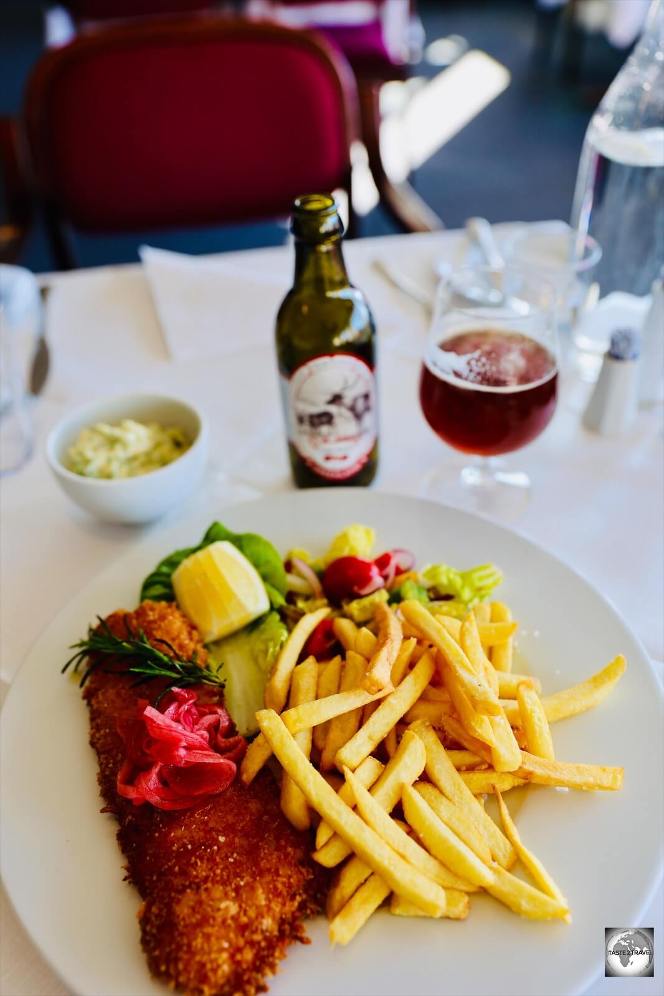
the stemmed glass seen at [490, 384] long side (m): 0.144
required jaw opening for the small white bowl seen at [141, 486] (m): 0.095
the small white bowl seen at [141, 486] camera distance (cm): 72.4
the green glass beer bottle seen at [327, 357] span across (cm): 5.7
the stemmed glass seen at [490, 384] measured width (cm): 8.0
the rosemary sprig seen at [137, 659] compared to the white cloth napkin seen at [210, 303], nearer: rosemary sprig
